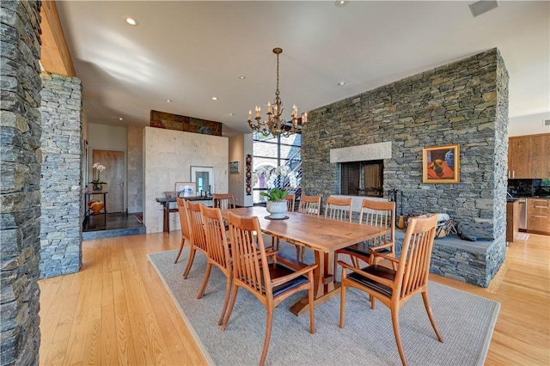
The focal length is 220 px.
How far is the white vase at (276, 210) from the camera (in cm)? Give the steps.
Opposite edges: (266, 209), (287, 209)
True size: about 25.7 cm
Size in the image = 287 - 266 = 21 px
Distance from the camera = focal length * true size / size in the image = 220 * 25.7 / 21 = 269.2 cm
